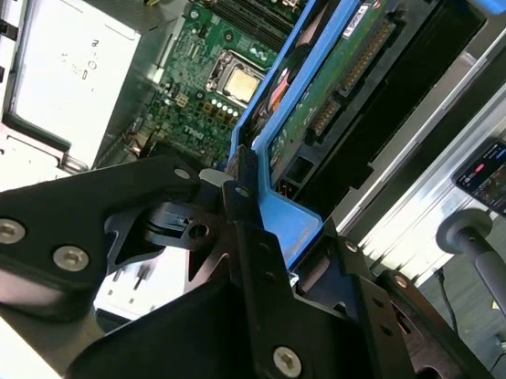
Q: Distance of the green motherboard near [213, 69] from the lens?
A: approx. 0.418 m
